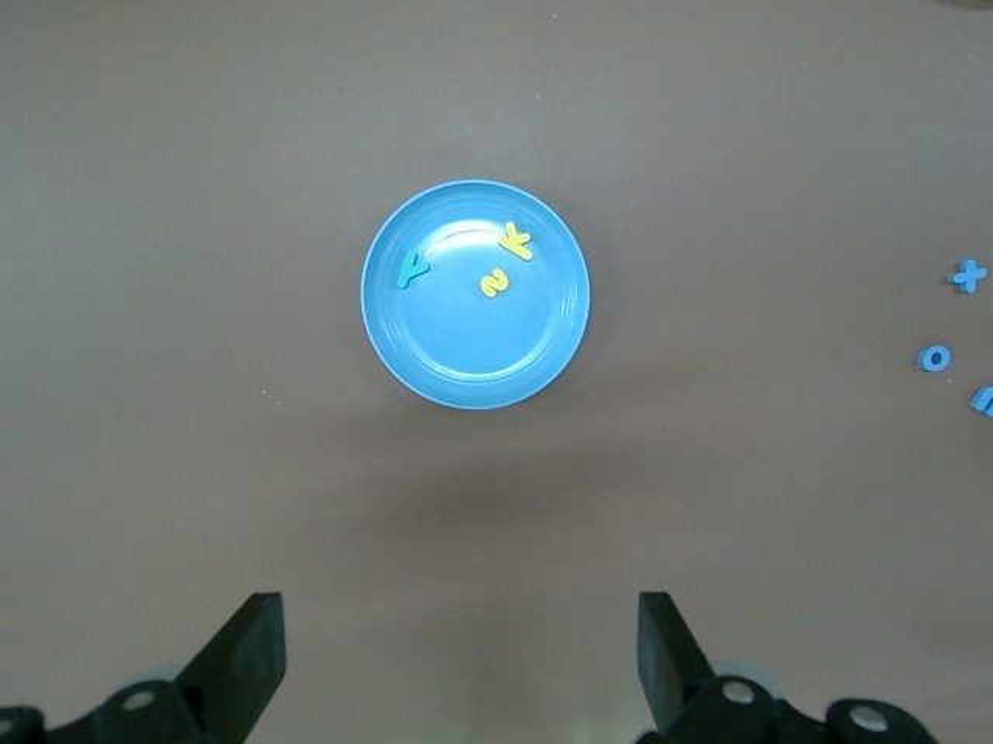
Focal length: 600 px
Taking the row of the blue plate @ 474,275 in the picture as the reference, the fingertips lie below it.
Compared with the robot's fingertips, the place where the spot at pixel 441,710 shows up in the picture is lower.
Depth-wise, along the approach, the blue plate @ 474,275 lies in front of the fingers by 384 mm.
